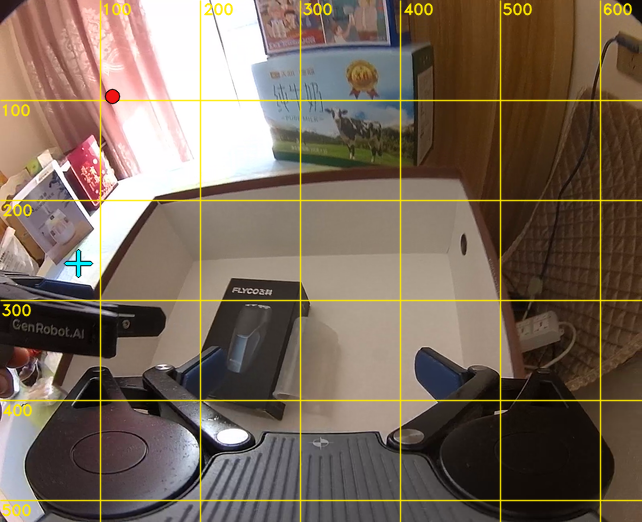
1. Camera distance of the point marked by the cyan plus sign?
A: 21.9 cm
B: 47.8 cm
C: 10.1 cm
B
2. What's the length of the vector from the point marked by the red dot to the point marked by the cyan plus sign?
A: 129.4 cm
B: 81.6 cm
A
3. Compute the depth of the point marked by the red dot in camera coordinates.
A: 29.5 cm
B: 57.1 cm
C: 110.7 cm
C
